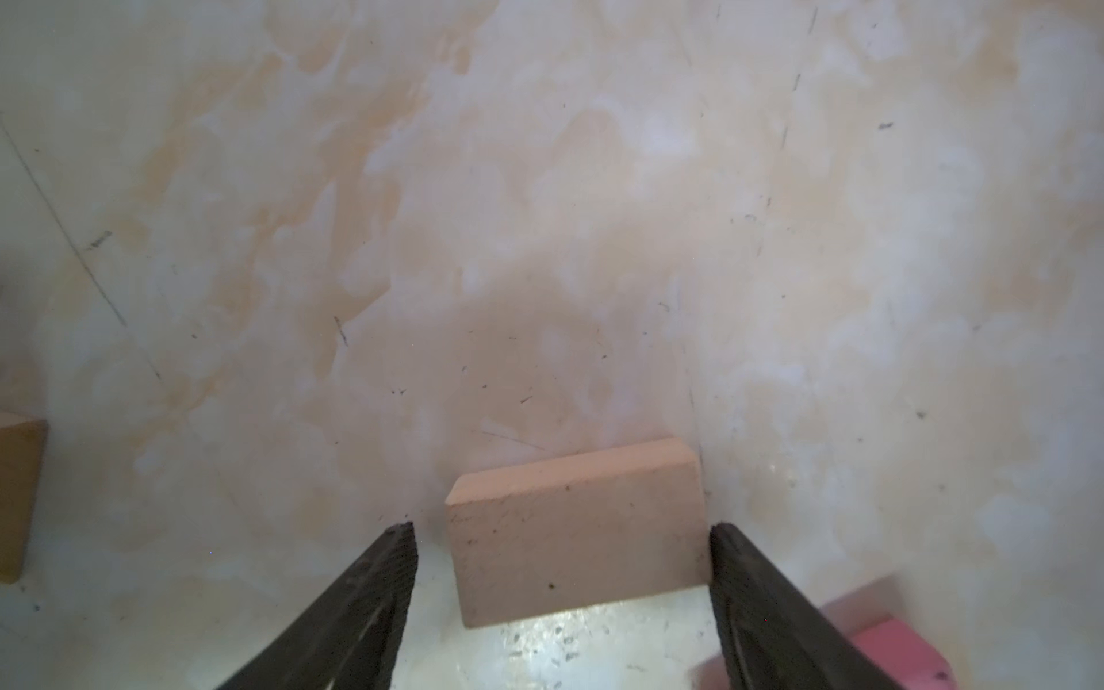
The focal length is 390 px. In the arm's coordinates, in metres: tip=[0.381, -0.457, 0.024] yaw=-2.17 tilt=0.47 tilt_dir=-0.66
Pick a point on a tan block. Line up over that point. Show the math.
Tan block: pixel (575, 537)
Going straight down, the gripper lands at: (555, 549)
Error right in the picture ≈ 0.003 m
Error up in the picture ≈ 0.009 m
Picture right, in the arm's axes = (cos(yaw), sin(yaw)) = (cos(-2.17), sin(-2.17)) = (-0.564, -0.826)
Picture up, in the arm's axes = (-sin(yaw), cos(yaw)) = (0.826, -0.564)
Move = error right × picture right + error up × picture up = 0.003 × (-0.564, -0.826) + 0.009 × (0.826, -0.564) = (0.006, -0.008) m
New position = tip + move = (0.381, -0.457) + (0.006, -0.008) = (0.387, -0.465) m
Distance to move = √(0.006² + (-0.008)²) = 0.010 m
Already lined up (within 0.02 m)? 0.010 < 0.02, so yes
